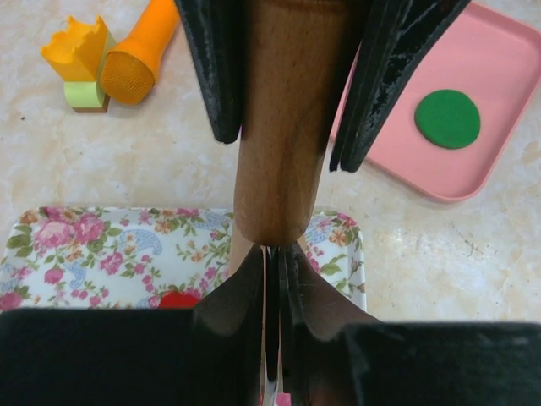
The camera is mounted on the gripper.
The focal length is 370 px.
forward reach from the jaw tips to the tray at [488, 59]: 27 cm
the wooden handle at [303, 31] camera depth: 7 cm
the tray at [488, 59] left/right of gripper: right
